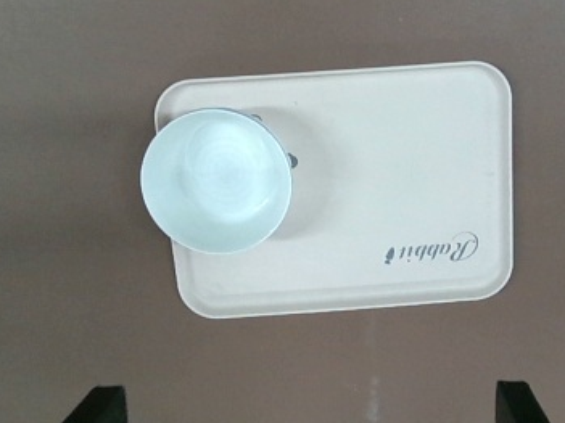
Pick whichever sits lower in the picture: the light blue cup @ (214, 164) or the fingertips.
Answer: The fingertips.
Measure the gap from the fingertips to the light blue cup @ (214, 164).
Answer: 386 millimetres.
